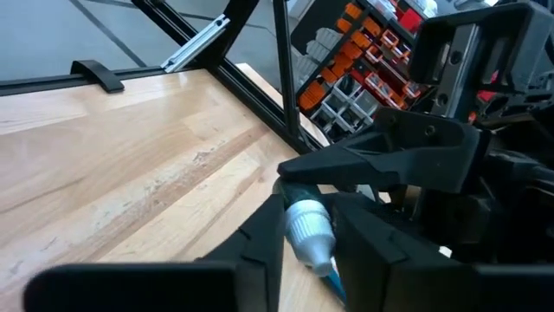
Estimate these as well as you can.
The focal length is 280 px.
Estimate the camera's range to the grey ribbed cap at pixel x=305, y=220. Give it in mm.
96
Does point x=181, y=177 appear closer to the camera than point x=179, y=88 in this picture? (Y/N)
Y
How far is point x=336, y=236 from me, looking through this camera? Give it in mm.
94
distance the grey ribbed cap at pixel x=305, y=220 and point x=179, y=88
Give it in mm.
423
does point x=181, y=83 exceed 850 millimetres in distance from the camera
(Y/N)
N
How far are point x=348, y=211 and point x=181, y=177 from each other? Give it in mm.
282
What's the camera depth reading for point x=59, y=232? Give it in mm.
219
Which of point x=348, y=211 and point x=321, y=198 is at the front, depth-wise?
point x=348, y=211
